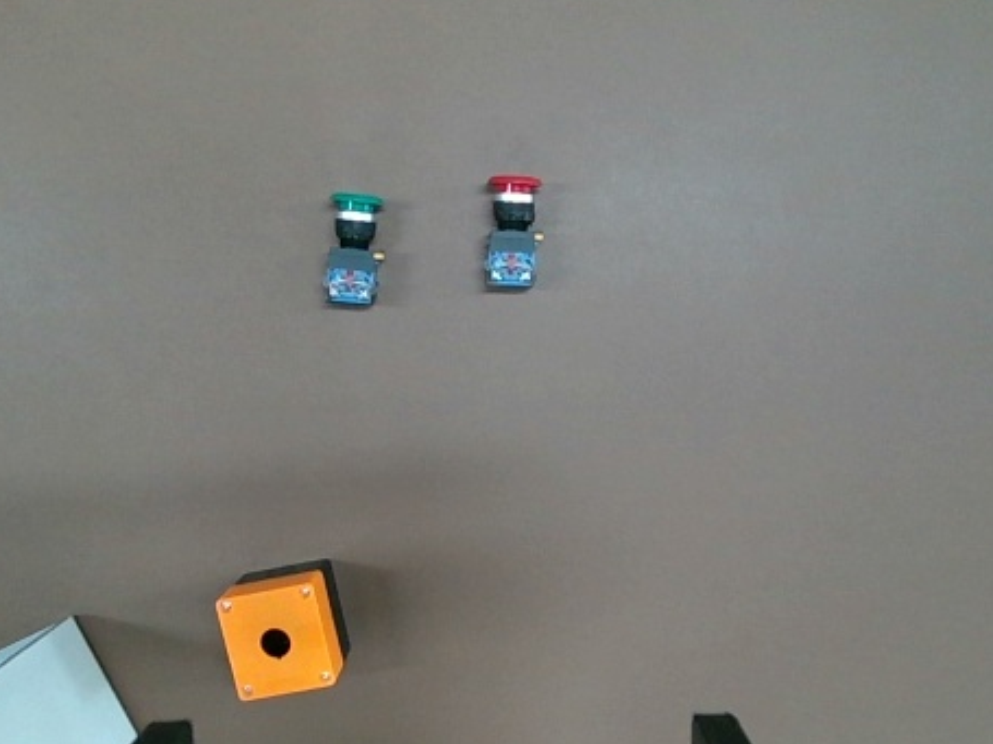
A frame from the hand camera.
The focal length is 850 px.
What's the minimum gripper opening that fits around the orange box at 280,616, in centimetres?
Somewhere near 8.3 cm.
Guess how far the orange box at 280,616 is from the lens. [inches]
The depth is 23.8 in.
